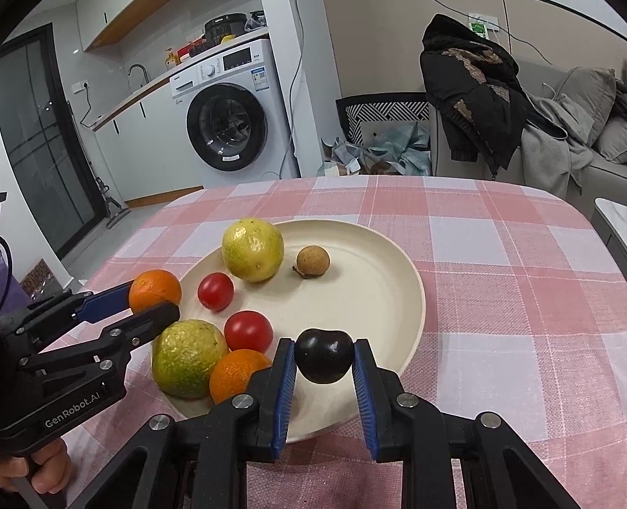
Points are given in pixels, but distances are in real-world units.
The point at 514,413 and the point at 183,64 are 1.733 m apart.
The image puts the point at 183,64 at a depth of 1.121 m.
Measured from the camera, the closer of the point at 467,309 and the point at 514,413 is the point at 514,413.
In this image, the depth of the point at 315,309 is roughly 0.200 m.
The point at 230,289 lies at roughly 0.215 m from the camera.
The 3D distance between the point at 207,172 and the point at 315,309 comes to 1.497 m.
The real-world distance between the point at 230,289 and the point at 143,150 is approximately 1.990 m.
